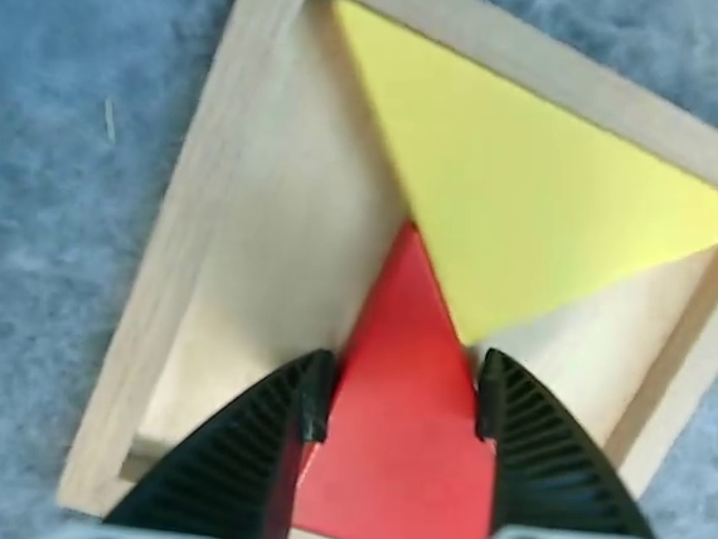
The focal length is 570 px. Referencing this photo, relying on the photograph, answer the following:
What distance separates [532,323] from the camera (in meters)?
0.110

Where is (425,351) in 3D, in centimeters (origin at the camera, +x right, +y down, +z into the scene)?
(1.3, 1.6, 10.8)

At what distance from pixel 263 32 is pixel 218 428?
0.207 ft

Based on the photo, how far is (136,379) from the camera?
10.4 cm

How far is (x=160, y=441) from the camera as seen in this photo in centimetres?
11.2

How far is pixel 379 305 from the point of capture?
0.105 metres

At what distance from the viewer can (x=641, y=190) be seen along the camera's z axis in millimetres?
99

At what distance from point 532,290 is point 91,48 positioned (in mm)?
83

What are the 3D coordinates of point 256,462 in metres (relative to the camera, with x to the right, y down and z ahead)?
(-0.016, 0.030, 0.089)

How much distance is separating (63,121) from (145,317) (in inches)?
1.35

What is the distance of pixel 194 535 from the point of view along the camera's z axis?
3.03 inches

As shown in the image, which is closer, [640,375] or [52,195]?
[52,195]

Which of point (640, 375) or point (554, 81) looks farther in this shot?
point (640, 375)

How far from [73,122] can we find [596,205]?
0.087 m

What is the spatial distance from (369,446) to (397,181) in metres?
0.053

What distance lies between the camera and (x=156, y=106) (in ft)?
0.294

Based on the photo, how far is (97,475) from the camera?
110 mm

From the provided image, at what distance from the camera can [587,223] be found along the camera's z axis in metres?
0.100

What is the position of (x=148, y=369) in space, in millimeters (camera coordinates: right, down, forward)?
(-38, 18, 104)

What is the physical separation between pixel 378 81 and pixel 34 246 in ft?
0.205
